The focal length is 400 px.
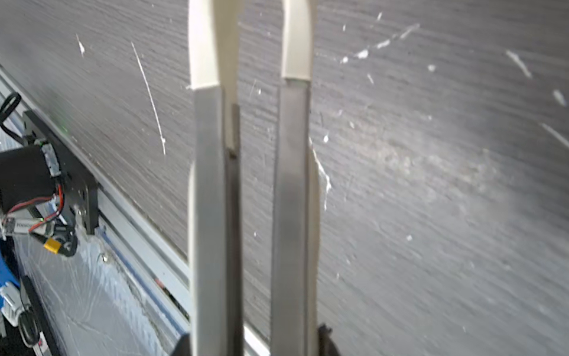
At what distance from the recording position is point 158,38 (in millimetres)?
243

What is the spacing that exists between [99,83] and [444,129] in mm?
286

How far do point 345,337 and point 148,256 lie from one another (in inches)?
7.62

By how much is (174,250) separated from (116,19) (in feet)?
0.545

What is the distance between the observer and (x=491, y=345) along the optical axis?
0.151 meters

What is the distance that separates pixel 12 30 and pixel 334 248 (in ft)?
1.646

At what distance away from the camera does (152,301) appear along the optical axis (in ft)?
1.099

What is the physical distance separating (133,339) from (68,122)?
0.212 meters

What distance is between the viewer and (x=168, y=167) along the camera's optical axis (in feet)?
0.902

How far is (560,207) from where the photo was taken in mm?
123

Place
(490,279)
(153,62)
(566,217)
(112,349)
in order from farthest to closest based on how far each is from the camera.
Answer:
(112,349)
(153,62)
(490,279)
(566,217)

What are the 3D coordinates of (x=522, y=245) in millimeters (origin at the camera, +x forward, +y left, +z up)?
(134, -74, -19)

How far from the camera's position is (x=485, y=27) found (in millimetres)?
121

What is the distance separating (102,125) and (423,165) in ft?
0.939

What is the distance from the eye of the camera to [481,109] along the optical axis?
12.9 cm

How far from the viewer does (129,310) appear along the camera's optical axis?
14.92 inches

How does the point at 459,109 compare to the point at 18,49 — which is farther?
the point at 18,49

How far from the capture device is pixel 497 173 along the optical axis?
0.132 metres

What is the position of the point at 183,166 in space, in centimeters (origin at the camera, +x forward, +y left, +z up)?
(26.1, 6.8, 0.8)

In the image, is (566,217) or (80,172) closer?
(566,217)

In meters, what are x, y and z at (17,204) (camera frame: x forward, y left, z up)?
(0.386, 0.269, -0.024)

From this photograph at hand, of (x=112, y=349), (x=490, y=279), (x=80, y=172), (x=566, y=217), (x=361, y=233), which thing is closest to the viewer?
(x=566, y=217)

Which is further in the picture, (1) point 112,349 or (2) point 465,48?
(1) point 112,349
